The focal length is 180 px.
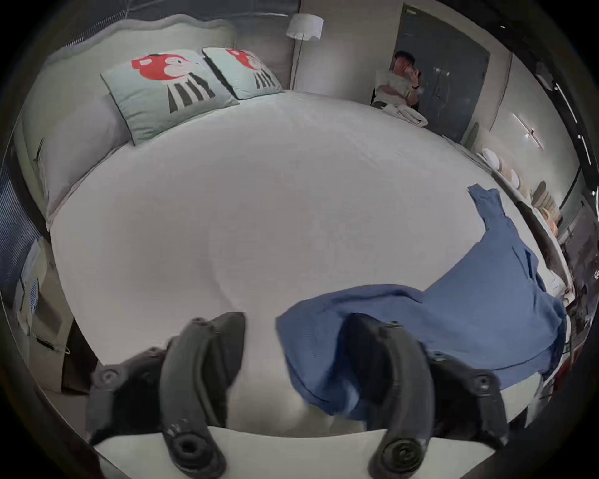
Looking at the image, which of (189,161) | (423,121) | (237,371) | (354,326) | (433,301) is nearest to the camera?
(237,371)

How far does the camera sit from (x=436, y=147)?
0.52 m

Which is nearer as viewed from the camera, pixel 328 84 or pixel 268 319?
pixel 268 319

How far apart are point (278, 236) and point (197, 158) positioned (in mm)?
207

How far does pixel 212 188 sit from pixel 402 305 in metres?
0.23

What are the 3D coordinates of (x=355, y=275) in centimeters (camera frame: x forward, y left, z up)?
(13.5, -4.4, -2.9)

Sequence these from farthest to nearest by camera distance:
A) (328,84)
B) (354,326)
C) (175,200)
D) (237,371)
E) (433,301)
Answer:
(328,84) > (175,200) > (433,301) > (354,326) > (237,371)

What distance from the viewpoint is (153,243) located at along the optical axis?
13.4 cm

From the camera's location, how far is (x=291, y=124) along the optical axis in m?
0.36

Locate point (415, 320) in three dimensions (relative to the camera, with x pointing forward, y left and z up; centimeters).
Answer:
(12.8, -10.5, -7.4)

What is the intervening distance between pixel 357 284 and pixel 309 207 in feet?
0.29

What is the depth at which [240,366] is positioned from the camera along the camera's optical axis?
86 mm

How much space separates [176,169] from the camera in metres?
0.21

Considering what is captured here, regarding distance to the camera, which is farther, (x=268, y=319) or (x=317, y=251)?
(x=317, y=251)

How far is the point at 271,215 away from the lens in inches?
6.58

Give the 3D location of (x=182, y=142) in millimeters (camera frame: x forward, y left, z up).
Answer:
(278, 242, 199)

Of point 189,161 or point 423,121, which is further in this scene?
point 423,121

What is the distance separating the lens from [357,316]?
112 mm

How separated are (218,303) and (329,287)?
81 millimetres

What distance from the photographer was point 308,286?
0.13 m

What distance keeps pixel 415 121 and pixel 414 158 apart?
792mm

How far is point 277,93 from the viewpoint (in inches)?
31.22

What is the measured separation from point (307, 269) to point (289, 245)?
26 millimetres
